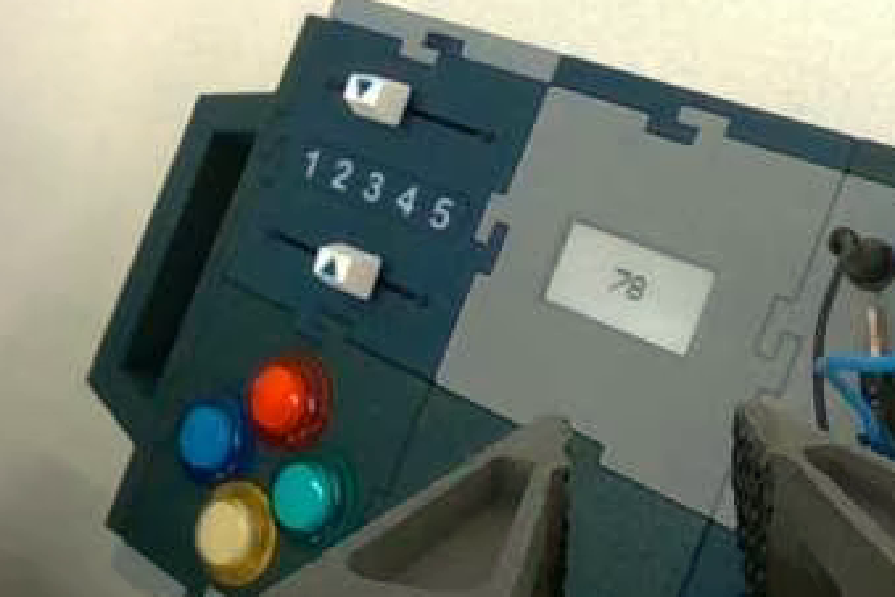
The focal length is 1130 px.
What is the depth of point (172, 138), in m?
0.54
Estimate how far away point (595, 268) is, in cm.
32.8
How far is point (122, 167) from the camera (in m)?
0.56
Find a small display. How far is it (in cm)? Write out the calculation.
Pixel: (632, 289)
Edges: (614, 328), (644, 246)
Apparent size = √((644 - 614)² + (328 - 246)²) = 87 px
Physical size ≈ 2.5 cm
Depth = focal length · physical size / apparent size = 1130 · 2.5 / 87 = 32.5 cm
